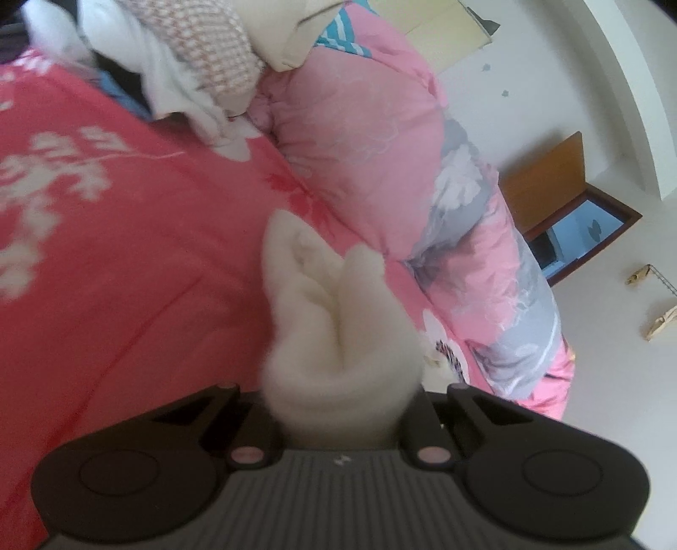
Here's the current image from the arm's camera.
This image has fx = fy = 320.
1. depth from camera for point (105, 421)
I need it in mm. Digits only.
97
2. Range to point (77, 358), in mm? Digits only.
100
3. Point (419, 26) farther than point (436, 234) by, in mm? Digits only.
919
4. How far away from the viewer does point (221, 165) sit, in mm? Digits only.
301
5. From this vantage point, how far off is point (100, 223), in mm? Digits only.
140
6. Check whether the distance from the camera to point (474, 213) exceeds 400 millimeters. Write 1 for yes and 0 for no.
1
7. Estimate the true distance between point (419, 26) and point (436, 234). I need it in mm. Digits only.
1894
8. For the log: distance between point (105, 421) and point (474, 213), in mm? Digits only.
577
